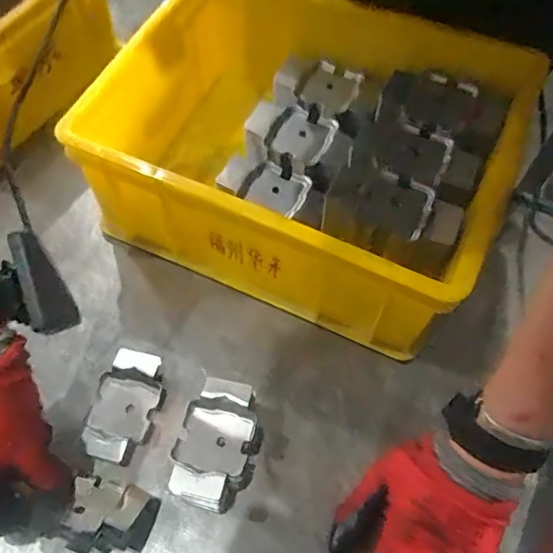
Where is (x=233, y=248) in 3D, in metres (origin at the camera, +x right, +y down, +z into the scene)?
(-0.036, -0.023, 0.456)

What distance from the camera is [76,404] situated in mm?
437

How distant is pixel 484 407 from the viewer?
36.1 centimetres

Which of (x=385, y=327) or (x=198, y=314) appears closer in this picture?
(x=385, y=327)

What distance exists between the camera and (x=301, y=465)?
1.417 ft

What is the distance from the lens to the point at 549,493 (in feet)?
1.286

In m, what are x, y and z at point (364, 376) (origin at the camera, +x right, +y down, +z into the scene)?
(0.079, 0.090, 0.487)

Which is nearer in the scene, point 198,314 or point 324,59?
point 198,314

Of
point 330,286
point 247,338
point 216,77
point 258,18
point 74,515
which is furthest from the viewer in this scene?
point 216,77

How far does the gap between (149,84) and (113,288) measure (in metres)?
0.190

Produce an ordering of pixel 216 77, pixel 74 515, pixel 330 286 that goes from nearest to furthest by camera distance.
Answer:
1. pixel 74 515
2. pixel 330 286
3. pixel 216 77

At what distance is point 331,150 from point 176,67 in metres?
0.176

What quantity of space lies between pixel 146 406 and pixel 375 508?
7.66 inches

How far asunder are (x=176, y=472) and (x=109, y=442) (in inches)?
2.95

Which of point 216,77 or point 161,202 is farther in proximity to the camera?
point 216,77

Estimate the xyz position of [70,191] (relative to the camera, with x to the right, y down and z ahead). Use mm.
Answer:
(-219, -89, 577)

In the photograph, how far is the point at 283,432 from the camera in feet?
1.456

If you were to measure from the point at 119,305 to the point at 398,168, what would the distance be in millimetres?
274

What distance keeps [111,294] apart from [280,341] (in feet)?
0.539

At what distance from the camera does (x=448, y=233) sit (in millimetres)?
433

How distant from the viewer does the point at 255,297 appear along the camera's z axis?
0.509 m

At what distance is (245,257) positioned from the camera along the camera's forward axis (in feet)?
1.510

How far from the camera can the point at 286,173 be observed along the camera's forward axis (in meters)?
0.510
